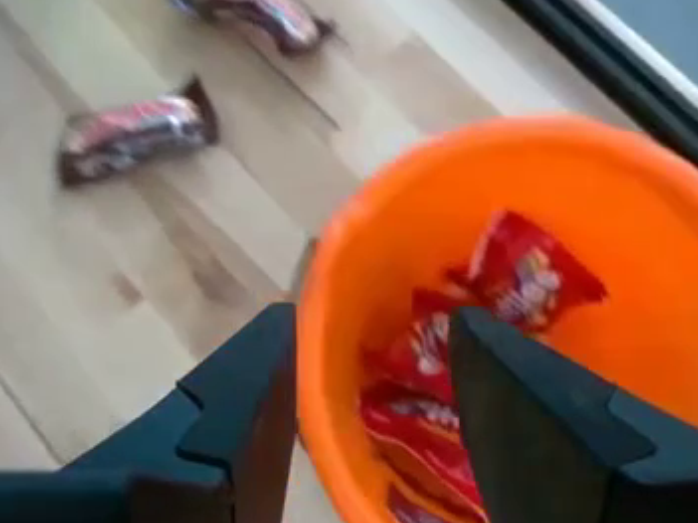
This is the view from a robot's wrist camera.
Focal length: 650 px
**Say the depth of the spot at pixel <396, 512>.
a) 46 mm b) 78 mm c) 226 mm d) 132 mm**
c

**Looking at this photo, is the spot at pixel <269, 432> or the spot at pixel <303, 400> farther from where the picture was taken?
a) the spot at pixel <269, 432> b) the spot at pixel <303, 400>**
b

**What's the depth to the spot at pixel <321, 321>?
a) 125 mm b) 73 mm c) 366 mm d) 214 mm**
d

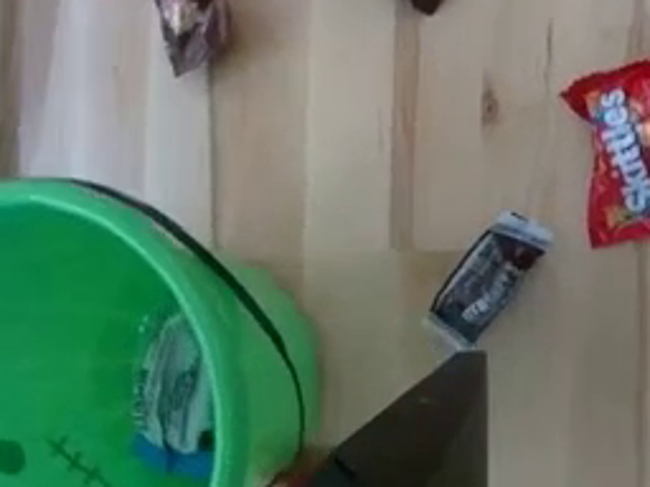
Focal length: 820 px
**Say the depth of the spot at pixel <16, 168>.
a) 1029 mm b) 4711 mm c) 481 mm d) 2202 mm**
c

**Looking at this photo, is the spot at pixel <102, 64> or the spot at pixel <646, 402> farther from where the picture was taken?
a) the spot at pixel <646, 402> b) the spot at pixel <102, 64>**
b

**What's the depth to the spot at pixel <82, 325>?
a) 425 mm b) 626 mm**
a

